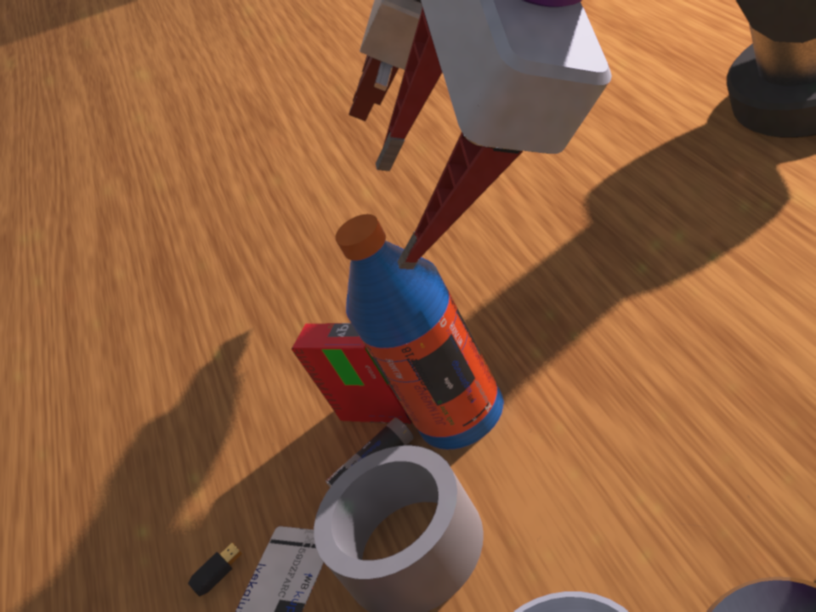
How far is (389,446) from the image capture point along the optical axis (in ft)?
2.33

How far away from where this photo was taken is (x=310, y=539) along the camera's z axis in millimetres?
697

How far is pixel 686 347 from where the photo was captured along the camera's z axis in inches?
26.98

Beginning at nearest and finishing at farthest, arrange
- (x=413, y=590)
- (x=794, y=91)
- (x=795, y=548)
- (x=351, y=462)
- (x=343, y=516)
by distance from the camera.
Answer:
(x=795, y=548) < (x=413, y=590) < (x=343, y=516) < (x=351, y=462) < (x=794, y=91)

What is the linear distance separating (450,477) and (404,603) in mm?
84

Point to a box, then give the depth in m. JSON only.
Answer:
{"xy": [347, 374], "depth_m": 0.720}

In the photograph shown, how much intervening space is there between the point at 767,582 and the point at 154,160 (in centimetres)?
104.5

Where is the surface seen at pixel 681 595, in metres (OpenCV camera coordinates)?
(0.157, 0.166, 0.554)

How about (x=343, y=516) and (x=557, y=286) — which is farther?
(x=557, y=286)

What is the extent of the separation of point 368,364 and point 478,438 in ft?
0.32

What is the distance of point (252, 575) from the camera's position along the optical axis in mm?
694

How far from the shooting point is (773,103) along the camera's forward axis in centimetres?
78.6

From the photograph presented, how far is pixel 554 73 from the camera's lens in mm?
384

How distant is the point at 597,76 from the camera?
39.2cm

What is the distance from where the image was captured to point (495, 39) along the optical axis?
385 mm

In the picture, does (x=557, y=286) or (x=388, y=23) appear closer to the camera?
(x=388, y=23)

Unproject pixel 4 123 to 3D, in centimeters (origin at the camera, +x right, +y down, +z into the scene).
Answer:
(-68.7, -31.0, 164.7)

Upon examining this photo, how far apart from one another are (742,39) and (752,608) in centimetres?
66.9

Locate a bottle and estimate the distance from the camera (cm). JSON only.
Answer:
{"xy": [417, 339], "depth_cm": 63.4}
